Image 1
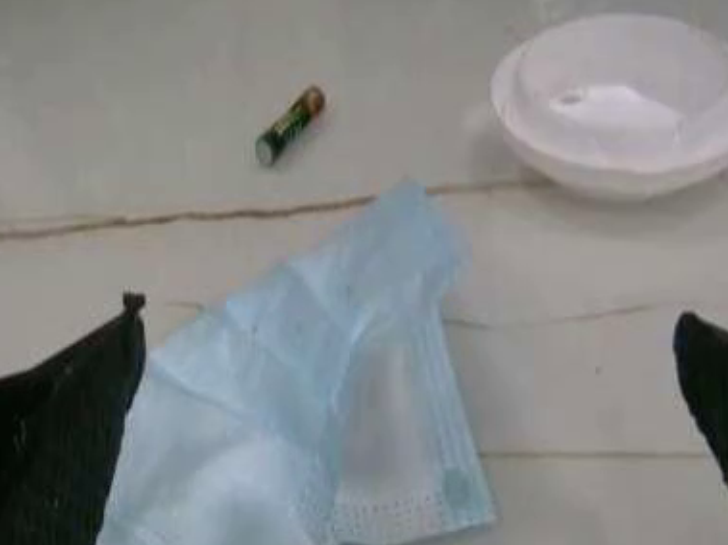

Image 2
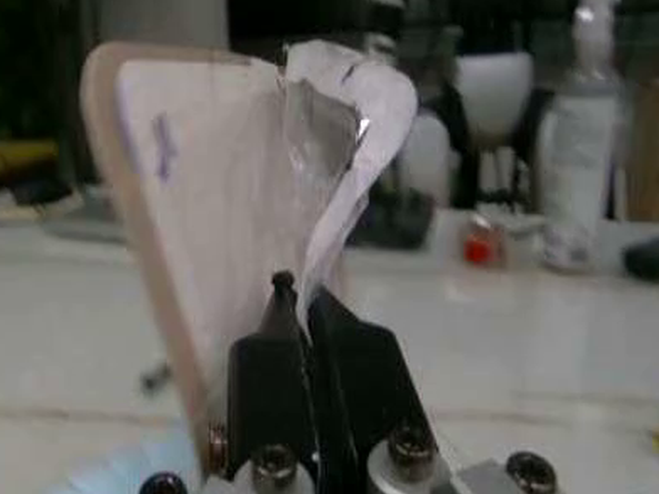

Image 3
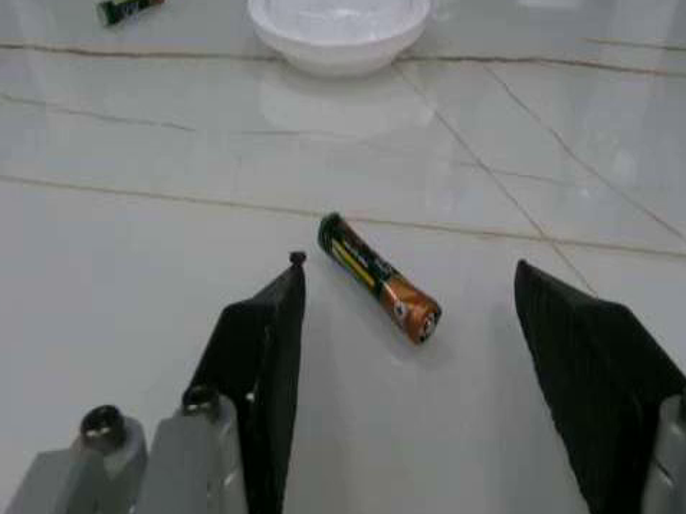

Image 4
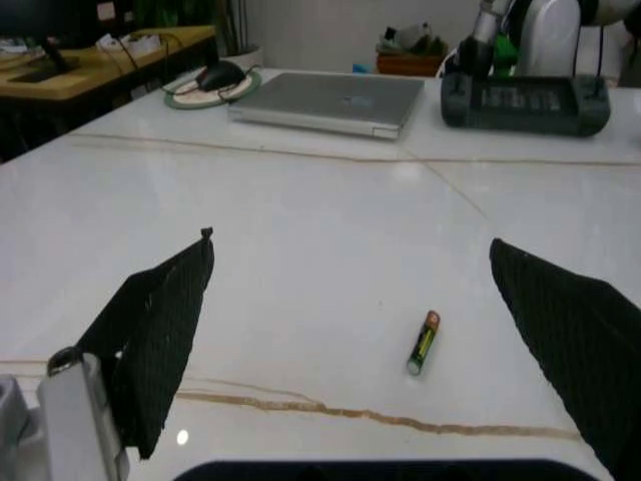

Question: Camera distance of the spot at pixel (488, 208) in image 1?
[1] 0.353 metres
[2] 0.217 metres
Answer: 2

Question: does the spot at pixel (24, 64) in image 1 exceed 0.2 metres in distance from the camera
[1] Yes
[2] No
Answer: 1

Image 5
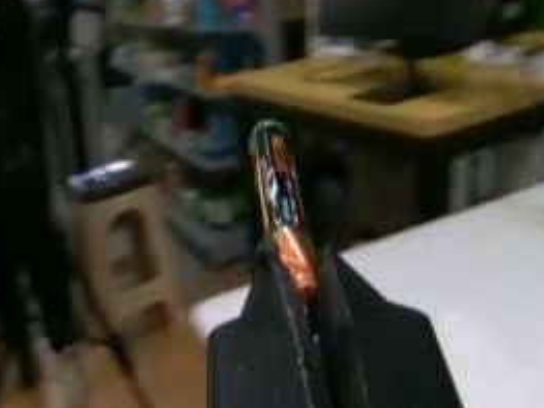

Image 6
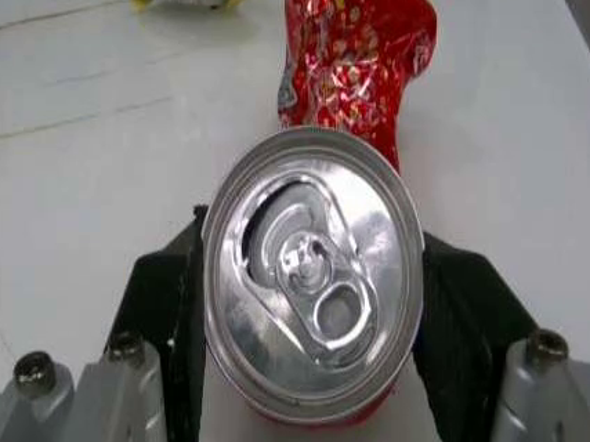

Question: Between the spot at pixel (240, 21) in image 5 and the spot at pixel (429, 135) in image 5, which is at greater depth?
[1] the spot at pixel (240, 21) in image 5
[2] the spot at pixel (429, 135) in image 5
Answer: 1

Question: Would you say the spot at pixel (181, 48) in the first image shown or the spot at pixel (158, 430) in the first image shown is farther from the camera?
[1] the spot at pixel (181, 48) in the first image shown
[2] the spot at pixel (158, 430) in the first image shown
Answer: 1

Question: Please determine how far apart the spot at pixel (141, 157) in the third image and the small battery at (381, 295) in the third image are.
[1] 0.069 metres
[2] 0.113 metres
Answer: 2

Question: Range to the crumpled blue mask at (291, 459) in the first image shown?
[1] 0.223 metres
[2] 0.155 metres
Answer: 2

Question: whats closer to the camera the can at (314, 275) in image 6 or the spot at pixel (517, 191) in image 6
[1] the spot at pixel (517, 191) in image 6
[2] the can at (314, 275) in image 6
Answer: 2

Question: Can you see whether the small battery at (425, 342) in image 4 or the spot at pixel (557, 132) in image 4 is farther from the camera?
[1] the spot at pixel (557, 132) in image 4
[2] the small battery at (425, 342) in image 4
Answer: 1

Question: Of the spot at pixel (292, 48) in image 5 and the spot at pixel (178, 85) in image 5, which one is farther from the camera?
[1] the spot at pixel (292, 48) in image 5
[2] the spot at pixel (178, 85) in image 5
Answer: 2

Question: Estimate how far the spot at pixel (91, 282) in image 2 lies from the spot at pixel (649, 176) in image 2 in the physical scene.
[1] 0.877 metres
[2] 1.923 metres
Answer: 2

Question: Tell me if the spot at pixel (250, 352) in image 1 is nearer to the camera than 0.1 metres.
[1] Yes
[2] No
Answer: 2

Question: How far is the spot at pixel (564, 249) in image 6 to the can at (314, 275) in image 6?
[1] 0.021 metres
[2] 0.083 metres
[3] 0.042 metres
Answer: 2

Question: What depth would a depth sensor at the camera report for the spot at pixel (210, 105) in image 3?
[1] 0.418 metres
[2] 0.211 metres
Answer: 2

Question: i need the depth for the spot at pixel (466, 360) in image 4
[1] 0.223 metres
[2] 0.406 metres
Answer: 1

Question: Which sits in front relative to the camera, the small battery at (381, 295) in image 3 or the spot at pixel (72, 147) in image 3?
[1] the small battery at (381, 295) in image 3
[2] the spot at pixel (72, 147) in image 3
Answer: 1

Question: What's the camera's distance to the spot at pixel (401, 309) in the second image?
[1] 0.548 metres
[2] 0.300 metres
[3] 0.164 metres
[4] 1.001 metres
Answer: 1

